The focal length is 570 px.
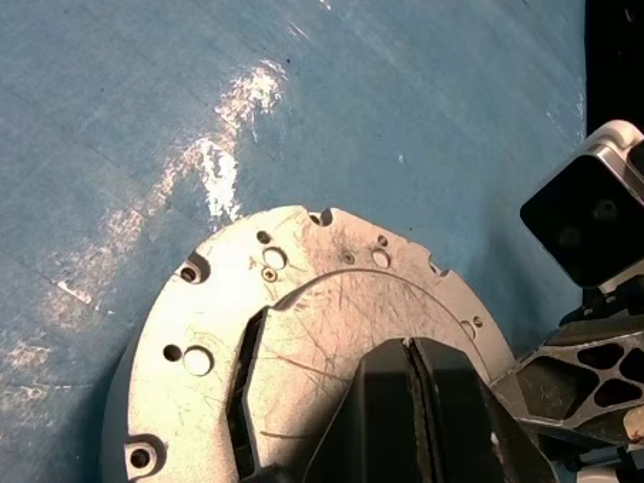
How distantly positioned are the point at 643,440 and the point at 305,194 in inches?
4.61

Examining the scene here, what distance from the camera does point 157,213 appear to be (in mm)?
151

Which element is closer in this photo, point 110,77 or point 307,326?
point 307,326

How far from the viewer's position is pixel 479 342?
0.120 metres

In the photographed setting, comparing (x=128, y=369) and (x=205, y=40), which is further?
(x=205, y=40)

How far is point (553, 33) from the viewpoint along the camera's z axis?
334 mm

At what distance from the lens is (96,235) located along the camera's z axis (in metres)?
0.139

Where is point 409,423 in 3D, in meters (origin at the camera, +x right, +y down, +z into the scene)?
(0.011, 0.023, 0.069)

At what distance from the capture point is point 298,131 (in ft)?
0.632

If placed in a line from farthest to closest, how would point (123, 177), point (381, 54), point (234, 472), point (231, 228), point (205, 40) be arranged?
point (381, 54), point (205, 40), point (123, 177), point (231, 228), point (234, 472)

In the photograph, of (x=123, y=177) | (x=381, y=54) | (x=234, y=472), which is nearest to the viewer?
(x=234, y=472)

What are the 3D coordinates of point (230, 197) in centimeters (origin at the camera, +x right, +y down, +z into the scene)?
(-2.6, -1.3, 16.6)

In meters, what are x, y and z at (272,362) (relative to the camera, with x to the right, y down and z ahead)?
(-0.008, 0.021, 0.096)

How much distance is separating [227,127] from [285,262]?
0.076 meters

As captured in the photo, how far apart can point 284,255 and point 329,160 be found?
8.6 cm

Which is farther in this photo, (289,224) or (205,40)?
(205,40)

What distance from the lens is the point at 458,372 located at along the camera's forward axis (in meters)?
0.080

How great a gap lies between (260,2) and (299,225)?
4.73 inches

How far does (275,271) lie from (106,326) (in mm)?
47

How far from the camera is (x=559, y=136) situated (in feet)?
0.956

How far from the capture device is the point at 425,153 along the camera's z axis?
225 millimetres

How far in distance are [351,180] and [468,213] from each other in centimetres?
5.5

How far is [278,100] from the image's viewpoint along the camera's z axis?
194mm
